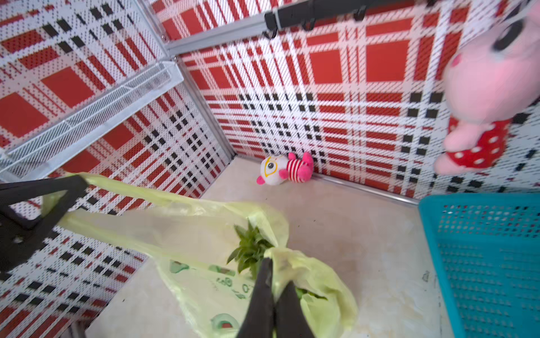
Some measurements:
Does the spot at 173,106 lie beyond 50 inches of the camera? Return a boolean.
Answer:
false
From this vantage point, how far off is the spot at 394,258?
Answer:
That's 43.5 centimeters.
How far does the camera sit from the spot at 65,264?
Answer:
Looks like 55.1 centimeters.
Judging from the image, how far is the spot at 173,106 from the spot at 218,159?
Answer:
Roughly 29.5 centimeters in a straight line.
